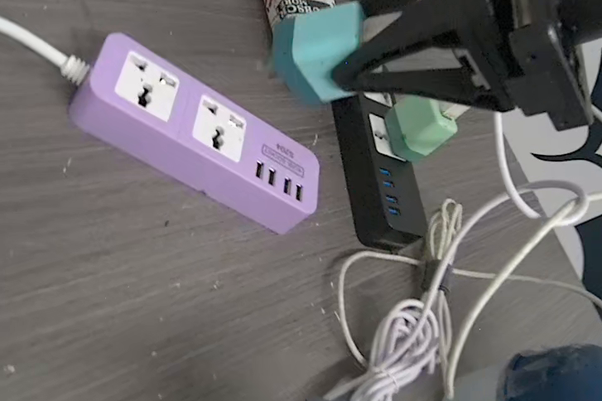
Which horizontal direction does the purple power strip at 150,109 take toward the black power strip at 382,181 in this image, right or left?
right

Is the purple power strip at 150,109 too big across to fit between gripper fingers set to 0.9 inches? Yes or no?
yes

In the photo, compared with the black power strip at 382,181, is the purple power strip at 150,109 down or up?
up

